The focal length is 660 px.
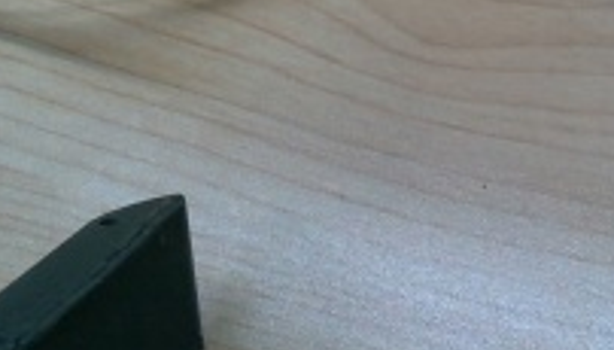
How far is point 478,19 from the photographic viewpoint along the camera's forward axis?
12.5 cm

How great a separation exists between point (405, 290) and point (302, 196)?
0.078 ft

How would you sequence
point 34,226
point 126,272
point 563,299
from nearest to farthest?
point 126,272 → point 563,299 → point 34,226

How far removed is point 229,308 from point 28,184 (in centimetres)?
4.2

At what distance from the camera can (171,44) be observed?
13.2cm

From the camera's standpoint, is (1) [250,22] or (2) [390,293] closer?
(2) [390,293]

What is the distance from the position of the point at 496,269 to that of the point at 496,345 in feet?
0.040

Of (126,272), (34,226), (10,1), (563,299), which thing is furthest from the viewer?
(10,1)

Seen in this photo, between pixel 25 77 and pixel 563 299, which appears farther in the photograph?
pixel 25 77

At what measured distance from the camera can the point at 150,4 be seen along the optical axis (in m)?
0.138

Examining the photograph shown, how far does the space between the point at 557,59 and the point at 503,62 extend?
0.010 meters

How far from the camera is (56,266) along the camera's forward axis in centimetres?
7.3

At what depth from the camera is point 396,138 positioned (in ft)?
0.379

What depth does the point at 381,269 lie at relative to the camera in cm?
10.5

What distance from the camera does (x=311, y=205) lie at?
0.368ft

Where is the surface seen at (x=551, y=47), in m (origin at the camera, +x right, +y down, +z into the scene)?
(0.046, -0.024, 0.119)

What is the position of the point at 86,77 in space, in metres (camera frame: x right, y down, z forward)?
(-0.039, -0.018, 0.131)

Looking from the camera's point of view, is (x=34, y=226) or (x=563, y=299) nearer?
(x=563, y=299)

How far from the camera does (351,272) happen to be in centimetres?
10.6

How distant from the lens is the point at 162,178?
11.8 cm

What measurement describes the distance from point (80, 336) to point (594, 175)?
8.1cm

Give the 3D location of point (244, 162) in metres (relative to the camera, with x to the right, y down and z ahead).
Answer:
(-0.010, -0.002, 0.117)
